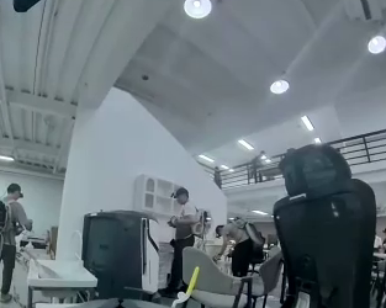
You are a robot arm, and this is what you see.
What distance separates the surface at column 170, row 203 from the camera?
10.5 feet
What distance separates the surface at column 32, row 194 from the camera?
10.6 feet
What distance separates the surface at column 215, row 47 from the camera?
15.5 feet
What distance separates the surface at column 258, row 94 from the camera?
19.3 feet
